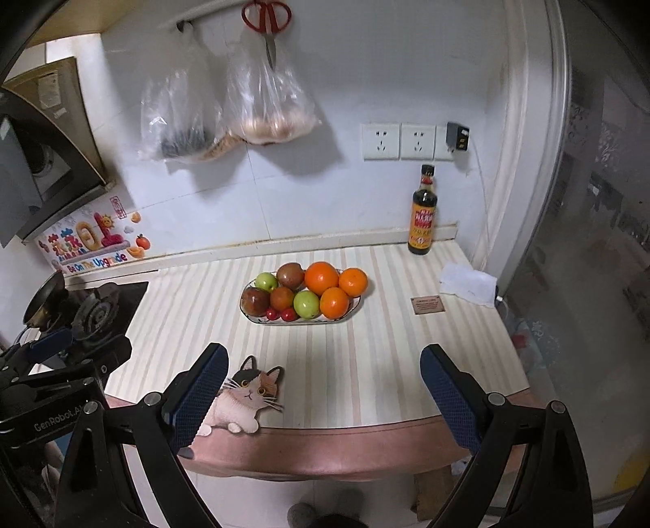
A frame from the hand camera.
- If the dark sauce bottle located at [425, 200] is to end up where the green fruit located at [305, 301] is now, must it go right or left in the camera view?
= left
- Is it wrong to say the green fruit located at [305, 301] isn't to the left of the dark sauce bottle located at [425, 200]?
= yes
